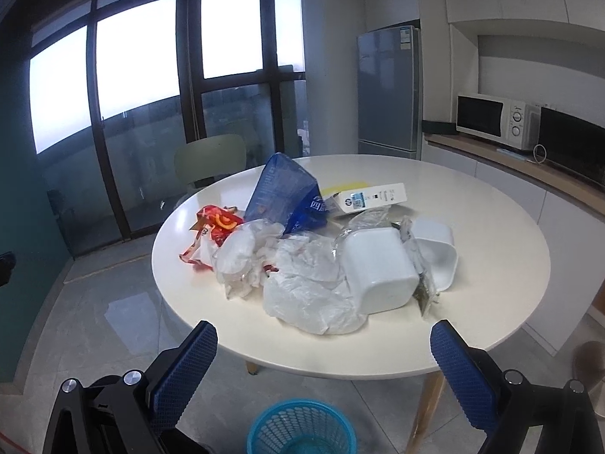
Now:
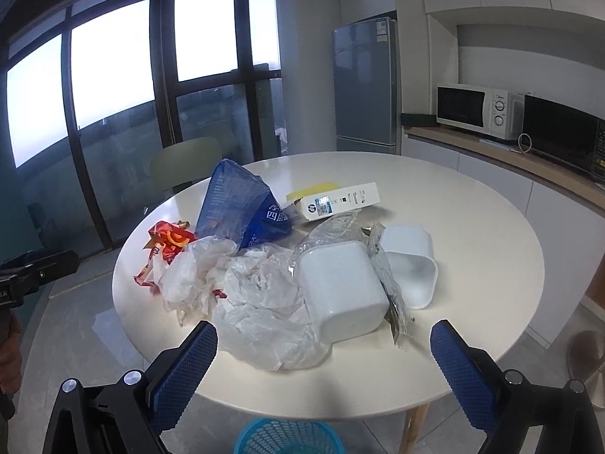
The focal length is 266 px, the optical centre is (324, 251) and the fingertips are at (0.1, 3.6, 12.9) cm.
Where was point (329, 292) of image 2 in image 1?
[371, 266]
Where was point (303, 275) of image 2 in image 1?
[346, 254]
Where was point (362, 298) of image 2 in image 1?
[398, 272]
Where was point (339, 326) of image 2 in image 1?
[378, 296]
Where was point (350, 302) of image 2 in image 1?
[389, 274]
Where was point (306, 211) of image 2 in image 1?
[343, 204]
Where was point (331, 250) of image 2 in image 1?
[372, 232]
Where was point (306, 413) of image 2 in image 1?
[348, 371]
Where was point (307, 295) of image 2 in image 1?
[349, 272]
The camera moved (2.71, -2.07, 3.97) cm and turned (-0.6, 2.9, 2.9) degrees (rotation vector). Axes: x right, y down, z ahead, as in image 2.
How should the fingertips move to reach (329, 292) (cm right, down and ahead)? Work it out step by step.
In image 1: (371, 266)
Lens distortion: small
With the camera's turn undone = (371, 266) rotated by (0.6, -2.9, -2.9) degrees = (358, 261)
Disparity in y = 261 - 292 = -31 px
Pixels from centre = 261 - 251 = 10 px
Depth = (focal length * move down - pixels from centre * move ahead) / disparity = (266 * (-2.07) - 10 * 3.97) / (-31) = (-550.62 - 39.7) / (-31) = -590.32 / (-31) = 19.0 cm
Right of the camera = (x - centre x) * depth / focal length = (329 - 324) * 19.0 / 266 = 0.4 cm
Down from the camera = (y - centre y) * depth / focal length = (292 - 251) * 19.0 / 266 = 2.9 cm
Offset = (right, down, depth) - fingertips = (0.4, 2.9, 19.0) - (0.1, 3.6, 12.9) = (0.3, -0.7, 6.1) cm
Would closing now pinch that exact spot? no
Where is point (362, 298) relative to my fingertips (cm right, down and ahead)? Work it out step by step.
In image 1: (398, 272)
Lens distortion: small
With the camera's turn undone = (398, 272) rotated by (0.6, -2.9, -2.9) degrees = (385, 266)
Disparity in y = 266 - 298 = -32 px
Pixels from centre = 266 - 251 = 15 px
Depth = (focal length * move down - pixels from centre * move ahead) / disparity = (266 * (-2.07) - 15 * 3.97) / (-32) = (-550.62 - 59.55) / (-32) = -610.17 / (-32) = 19.1 cm
Right of the camera = (x - centre x) * depth / focal length = (362 - 324) * 19.1 / 266 = 2.7 cm
Down from the camera = (y - centre y) * depth / focal length = (298 - 251) * 19.1 / 266 = 3.4 cm
Offset = (right, down, depth) - fingertips = (2.7, 3.4, 19.1) - (0.1, 3.6, 12.9) = (2.6, -0.2, 6.2) cm
Would closing now pinch that exact spot? no
